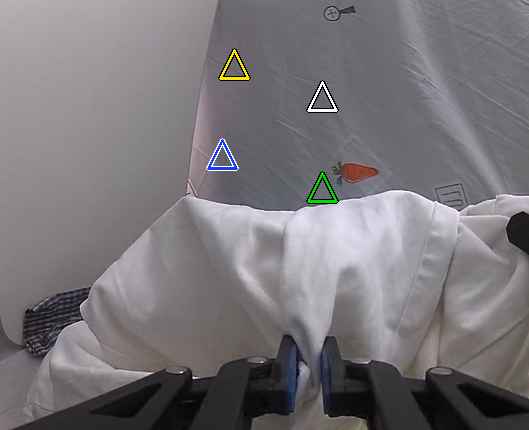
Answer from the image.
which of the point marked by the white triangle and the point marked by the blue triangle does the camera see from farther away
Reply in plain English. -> The point marked by the blue triangle is deeper.
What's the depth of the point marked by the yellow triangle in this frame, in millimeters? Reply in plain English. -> About 594 mm from the camera.
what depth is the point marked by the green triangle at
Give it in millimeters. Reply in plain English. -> Approximately 550 mm.
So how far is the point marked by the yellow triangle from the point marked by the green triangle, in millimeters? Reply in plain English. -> Best guess: 261 mm.
